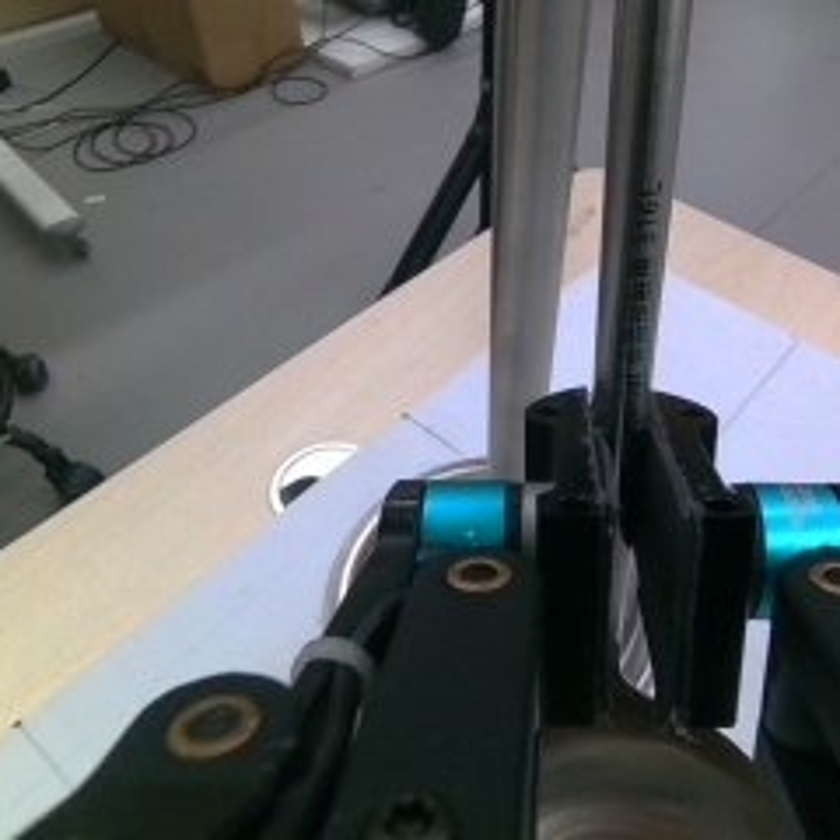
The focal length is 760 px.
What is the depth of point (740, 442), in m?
0.391
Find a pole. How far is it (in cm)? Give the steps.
Position in the image: (533, 211)
Edges: (493, 238), (566, 240)
Span in pixels = √((566 − 493)² + (240 − 238)²) = 73 px
Real span ≈ 1.7 cm
Depth = focal length × real span ÷ span in pixels = 760 × 1.7 ÷ 73 = 17.7 cm
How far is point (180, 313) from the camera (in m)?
1.349
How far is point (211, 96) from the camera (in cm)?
186.8
